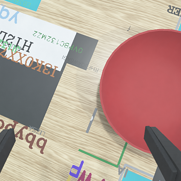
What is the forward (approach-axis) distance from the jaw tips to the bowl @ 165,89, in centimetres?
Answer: Around 19.3 centimetres to go.
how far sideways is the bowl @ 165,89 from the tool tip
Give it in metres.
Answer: About 0.143 metres to the right.
